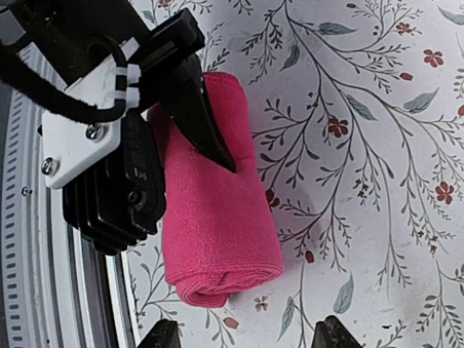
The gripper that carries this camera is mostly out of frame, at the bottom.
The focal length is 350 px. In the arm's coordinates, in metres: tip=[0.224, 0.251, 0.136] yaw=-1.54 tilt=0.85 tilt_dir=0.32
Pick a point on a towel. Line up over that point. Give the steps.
Towel: pixel (221, 241)
Spot straight below the gripper: (308, 302)
Error right in the picture: about -0.033 m
Error up in the picture: about 0.037 m
Picture right, in the arm's axes = (cos(yaw), sin(yaw)) = (cos(-1.54), sin(-1.54)) = (0.031, -1.000)
Picture up, in the arm's axes = (-sin(yaw), cos(yaw)) = (1.000, 0.031)
Move = error right * picture right + error up * picture up = -0.033 * (0.031, -1.000) + 0.037 * (1.000, 0.031) = (0.036, 0.034) m
Goal = tip + move = (0.224, 0.251) + (0.036, 0.034) = (0.260, 0.285) m
Length of the move = sqrt(0.036^2 + 0.034^2) = 0.050 m
Lined up before moving (within 0.02 m)? 0.050 >= 0.02, so no
